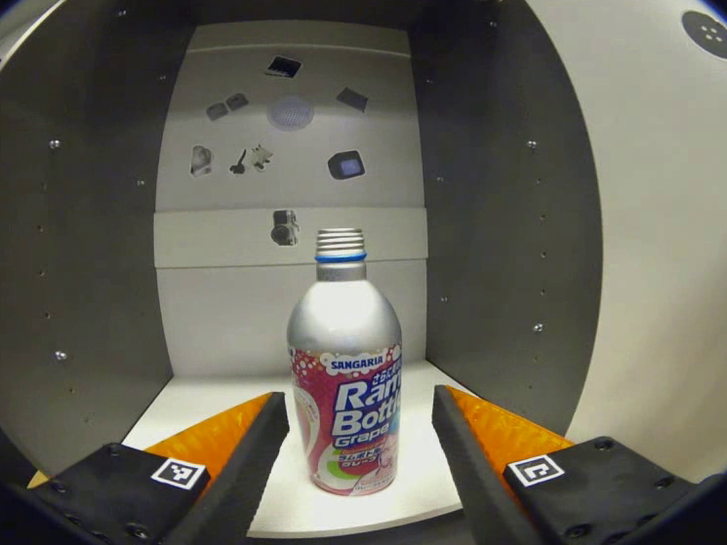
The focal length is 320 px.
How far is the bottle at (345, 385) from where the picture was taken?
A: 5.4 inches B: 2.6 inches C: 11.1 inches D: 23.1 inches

A: 5.4 inches

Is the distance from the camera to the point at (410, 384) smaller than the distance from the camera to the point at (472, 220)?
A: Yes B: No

B: No

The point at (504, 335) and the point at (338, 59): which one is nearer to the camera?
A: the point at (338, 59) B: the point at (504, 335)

B: the point at (504, 335)

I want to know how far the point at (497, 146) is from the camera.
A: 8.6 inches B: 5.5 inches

A: 8.6 inches

